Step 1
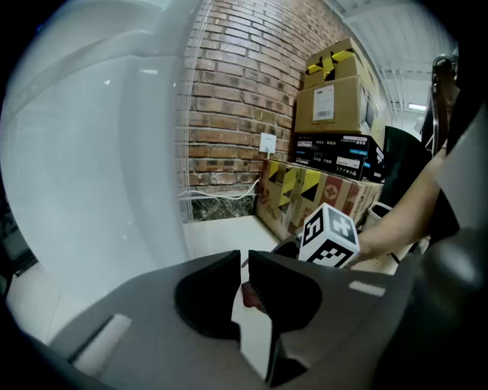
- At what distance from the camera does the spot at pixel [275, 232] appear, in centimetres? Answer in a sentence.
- Looking through the camera, the spot at pixel [275, 232] is about 46.5 cm away.
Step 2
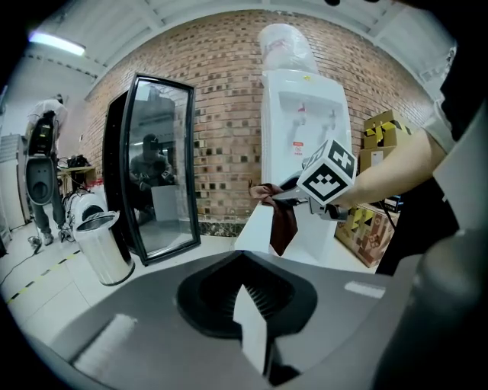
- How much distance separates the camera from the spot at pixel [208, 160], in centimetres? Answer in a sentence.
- The camera is separated from the spot at pixel [208, 160] by 76.1 cm.
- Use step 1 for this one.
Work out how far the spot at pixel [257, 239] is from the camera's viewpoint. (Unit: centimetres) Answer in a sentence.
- The spot at pixel [257, 239] appears at a camera distance of 45.6 cm.
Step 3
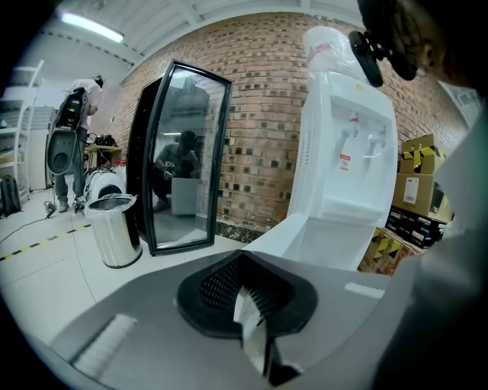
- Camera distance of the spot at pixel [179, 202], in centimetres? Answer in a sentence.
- The camera is separated from the spot at pixel [179, 202] by 57.1 cm.
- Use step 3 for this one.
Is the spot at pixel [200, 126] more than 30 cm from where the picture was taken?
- yes
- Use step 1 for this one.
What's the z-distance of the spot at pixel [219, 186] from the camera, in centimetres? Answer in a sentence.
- The image puts the spot at pixel [219, 186] at a depth of 51.6 cm.
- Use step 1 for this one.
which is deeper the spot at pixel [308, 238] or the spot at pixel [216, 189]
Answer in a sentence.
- Of the spot at pixel [308, 238] and the spot at pixel [216, 189], the more distant from the viewpoint is the spot at pixel [216, 189].
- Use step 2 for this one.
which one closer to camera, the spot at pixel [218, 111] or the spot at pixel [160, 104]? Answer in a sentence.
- Of the spot at pixel [218, 111] and the spot at pixel [160, 104], the shallower in depth is the spot at pixel [160, 104].
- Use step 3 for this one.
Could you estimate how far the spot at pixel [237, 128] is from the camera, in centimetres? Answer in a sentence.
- From where the picture was taken, the spot at pixel [237, 128] is about 70.9 cm away.
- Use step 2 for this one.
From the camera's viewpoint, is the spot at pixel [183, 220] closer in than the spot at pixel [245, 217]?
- yes
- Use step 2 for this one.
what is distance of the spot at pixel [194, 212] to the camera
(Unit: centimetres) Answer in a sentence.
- The depth at the spot at pixel [194, 212] is 65.9 cm.
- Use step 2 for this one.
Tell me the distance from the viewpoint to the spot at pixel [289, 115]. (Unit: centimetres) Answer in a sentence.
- The spot at pixel [289, 115] lies at roughly 32.1 cm from the camera.
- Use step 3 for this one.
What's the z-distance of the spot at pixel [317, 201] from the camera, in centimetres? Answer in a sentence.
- The spot at pixel [317, 201] sits 26.8 cm from the camera.
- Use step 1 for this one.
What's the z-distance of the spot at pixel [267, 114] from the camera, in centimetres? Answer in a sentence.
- In camera coordinates, the spot at pixel [267, 114] has a depth of 46.4 cm.
